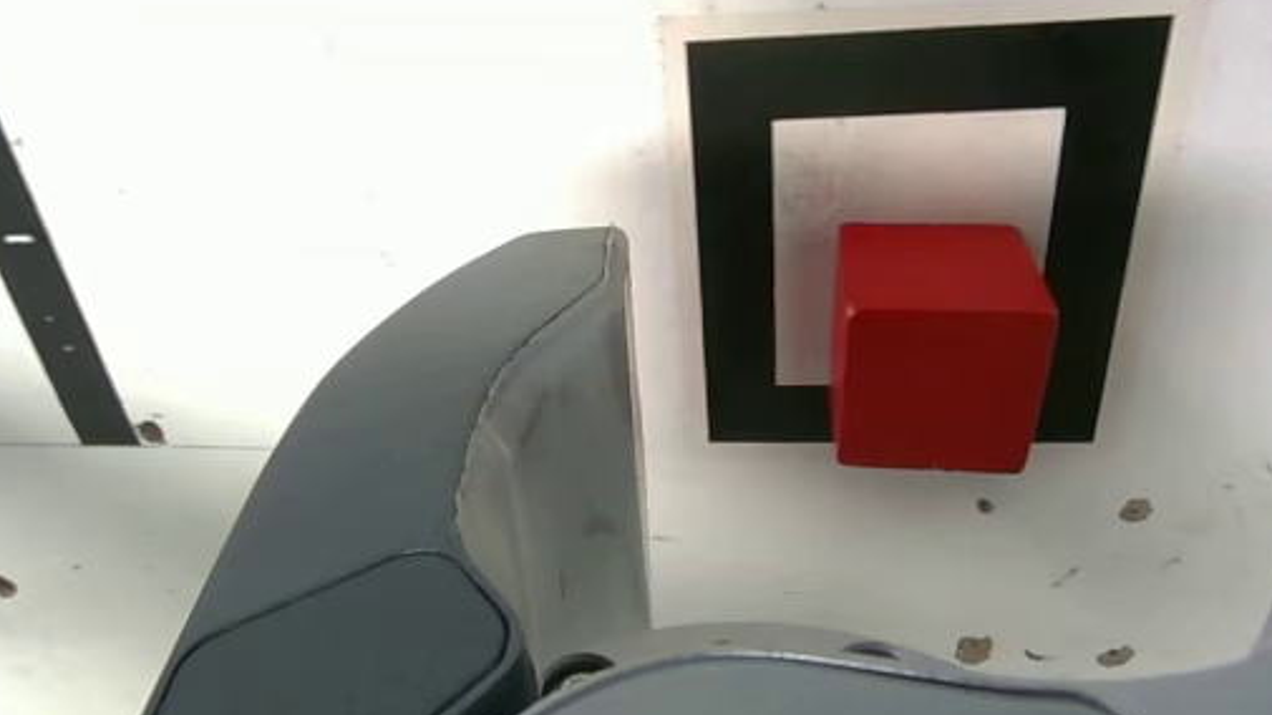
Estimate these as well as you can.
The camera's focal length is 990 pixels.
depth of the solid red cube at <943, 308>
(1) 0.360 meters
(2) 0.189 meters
(2) 0.189 meters
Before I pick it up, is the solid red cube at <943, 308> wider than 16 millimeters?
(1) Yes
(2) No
(1) Yes
